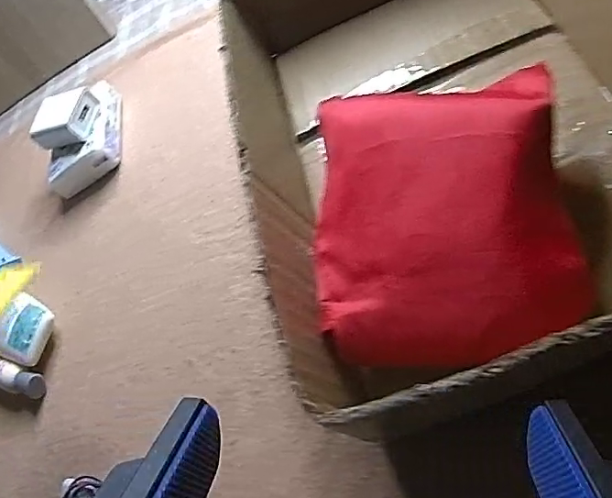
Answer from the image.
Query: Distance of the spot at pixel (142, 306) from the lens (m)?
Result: 0.310 m
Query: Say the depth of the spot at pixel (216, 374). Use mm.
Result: 268 mm
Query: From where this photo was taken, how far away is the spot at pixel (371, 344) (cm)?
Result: 19.4 cm
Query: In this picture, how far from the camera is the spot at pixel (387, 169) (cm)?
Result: 20.5 cm
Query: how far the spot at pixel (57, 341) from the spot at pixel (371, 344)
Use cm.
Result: 23.2 cm
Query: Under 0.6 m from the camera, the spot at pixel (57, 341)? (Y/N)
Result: Y
